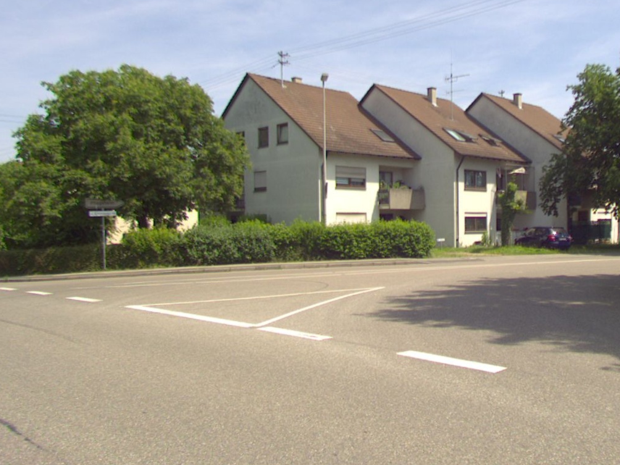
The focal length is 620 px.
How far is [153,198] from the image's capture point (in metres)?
28.0

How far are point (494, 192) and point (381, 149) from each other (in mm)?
8516

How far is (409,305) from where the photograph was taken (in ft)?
38.0

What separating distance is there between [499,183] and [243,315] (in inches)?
1375

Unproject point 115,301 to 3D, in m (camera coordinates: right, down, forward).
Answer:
(-4.39, 1.55, 15.11)

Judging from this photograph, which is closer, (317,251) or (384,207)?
(317,251)

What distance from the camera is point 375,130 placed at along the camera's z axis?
137 ft

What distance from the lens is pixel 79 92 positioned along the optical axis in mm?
29834

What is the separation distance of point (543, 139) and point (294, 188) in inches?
704

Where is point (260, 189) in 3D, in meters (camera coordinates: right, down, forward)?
(-3.01, -2.66, 40.58)

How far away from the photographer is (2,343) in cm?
951

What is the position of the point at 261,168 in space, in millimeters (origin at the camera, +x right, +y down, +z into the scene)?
(-2974, -3972, 40376)

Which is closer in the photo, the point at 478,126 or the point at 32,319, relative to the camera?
the point at 32,319

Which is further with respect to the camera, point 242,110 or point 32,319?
point 242,110

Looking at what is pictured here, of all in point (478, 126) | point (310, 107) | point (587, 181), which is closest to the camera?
point (587, 181)

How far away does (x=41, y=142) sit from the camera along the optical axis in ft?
94.7

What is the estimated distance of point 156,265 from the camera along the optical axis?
27802mm

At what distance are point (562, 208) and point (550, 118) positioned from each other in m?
11.8

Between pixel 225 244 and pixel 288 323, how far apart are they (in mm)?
17994

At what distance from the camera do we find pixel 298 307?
12374mm

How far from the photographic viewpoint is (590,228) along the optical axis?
39.3m

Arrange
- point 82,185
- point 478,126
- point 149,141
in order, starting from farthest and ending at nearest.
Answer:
1. point 478,126
2. point 82,185
3. point 149,141

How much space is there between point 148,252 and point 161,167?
360 centimetres
